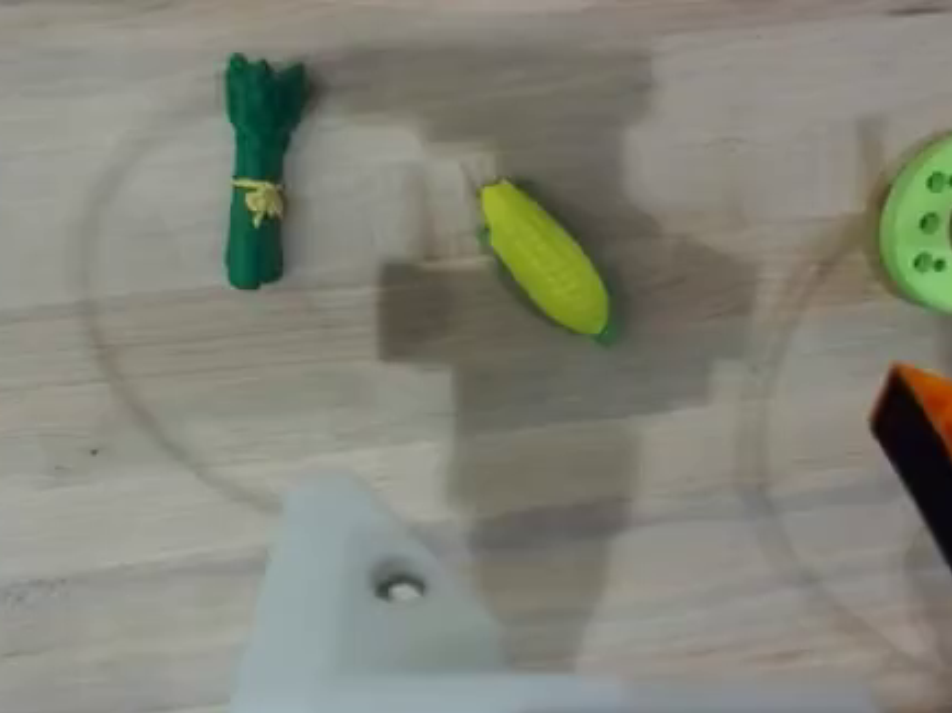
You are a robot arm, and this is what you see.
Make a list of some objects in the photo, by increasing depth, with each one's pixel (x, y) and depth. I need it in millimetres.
green toy vegetable bundle: [264, 104]; 359 mm
yellow toy corn: [536, 253]; 368 mm

